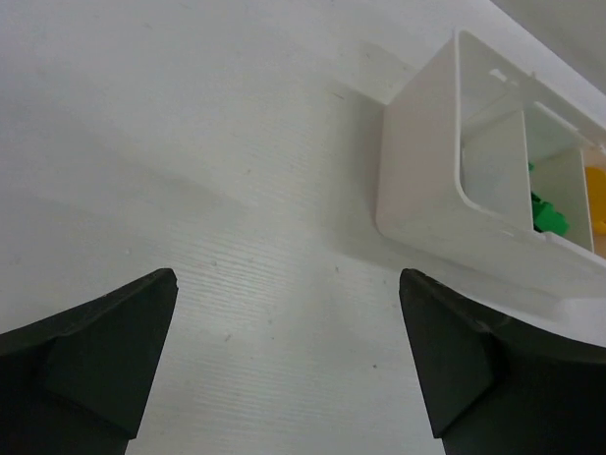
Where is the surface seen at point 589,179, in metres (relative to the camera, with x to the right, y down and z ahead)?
(0.289, -0.049, 0.380)

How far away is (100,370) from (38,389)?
22 mm

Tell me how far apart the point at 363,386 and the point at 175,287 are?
0.168 metres

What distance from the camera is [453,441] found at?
0.097 metres

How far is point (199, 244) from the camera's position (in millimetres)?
234

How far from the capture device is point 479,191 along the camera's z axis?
34.2 cm

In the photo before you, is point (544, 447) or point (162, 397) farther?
point (162, 397)

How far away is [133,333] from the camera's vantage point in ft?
0.366

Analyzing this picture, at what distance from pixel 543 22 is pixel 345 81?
41.6 cm

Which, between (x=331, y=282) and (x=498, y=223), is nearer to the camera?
(x=498, y=223)

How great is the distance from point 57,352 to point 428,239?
25.5 cm

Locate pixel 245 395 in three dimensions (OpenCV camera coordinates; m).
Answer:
(-0.034, 0.098, 0.223)

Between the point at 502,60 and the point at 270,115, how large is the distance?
0.591 ft

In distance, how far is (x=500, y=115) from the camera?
33.9 centimetres

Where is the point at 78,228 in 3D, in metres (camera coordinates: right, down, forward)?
(-0.120, 0.001, 0.206)

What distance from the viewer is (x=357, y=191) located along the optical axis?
1.001 ft

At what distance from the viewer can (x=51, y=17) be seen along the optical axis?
22.9cm

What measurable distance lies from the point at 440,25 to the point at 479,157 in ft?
0.583

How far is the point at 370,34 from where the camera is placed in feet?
1.198

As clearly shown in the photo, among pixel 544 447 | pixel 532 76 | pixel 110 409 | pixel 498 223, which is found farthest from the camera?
pixel 532 76

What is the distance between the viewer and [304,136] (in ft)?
0.968

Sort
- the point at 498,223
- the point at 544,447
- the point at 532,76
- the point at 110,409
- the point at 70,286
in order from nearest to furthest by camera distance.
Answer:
the point at 544,447
the point at 110,409
the point at 70,286
the point at 498,223
the point at 532,76

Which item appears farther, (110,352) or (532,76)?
(532,76)
